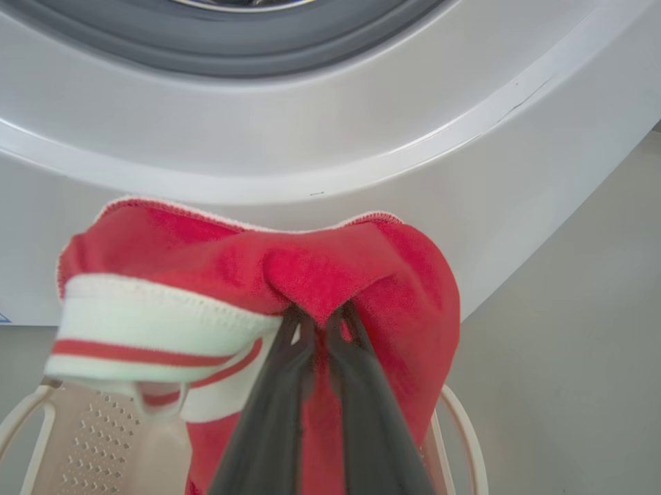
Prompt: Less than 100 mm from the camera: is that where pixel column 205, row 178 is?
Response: No.

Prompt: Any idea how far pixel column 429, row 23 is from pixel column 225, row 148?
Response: About 144 mm.

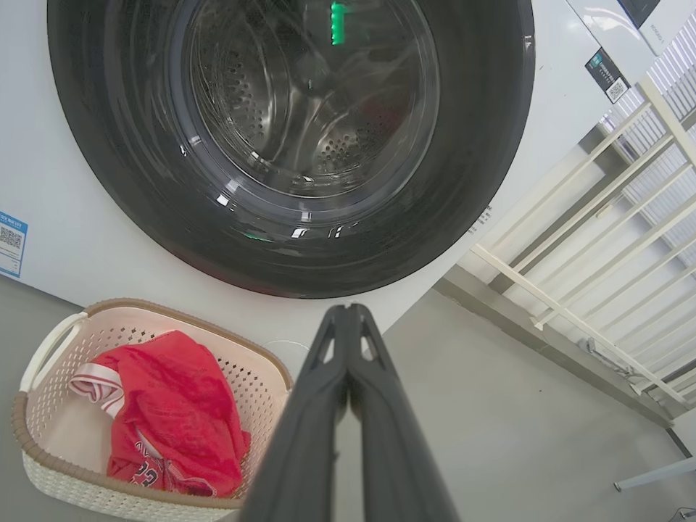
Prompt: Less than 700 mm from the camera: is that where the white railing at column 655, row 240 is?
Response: No.

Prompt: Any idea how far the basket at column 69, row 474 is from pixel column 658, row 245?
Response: About 2182 mm.

